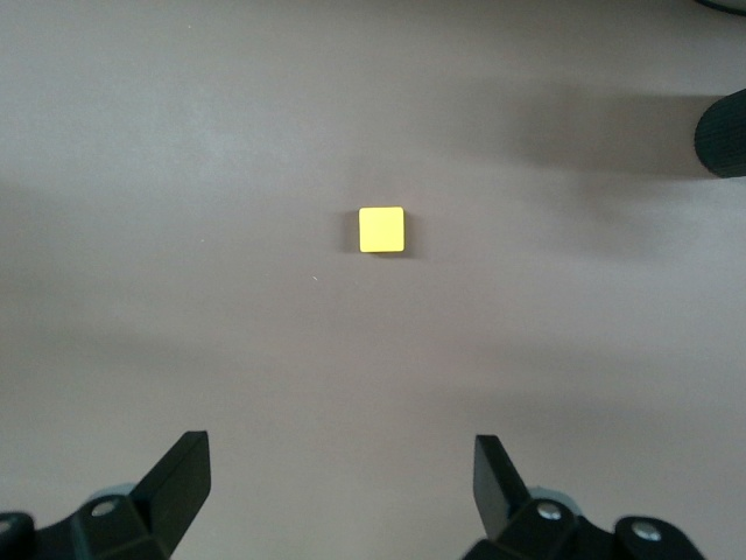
**Question:** Quick check: width of the small bright yellow cube?
**Answer:** 50 millimetres

**Question:** From the camera, how far is the small bright yellow cube?
**Answer:** 510 millimetres

